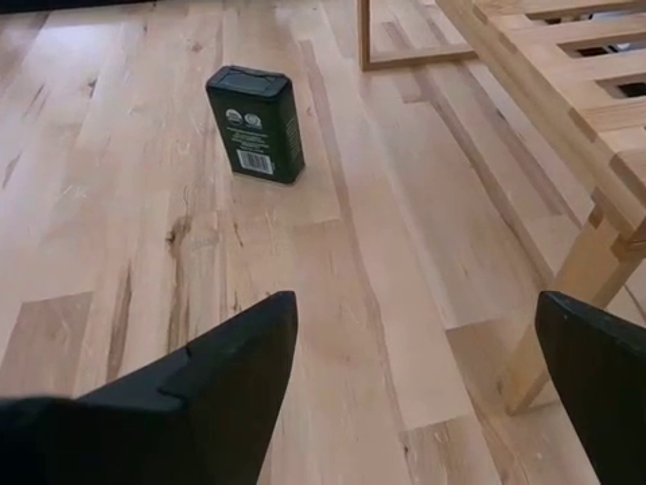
the black tin near (256, 121) lateral displacement from the fingertips	0.101 meters to the left
the black tin near (256, 121) forward offset from fingertips along the approach axis	0.239 meters
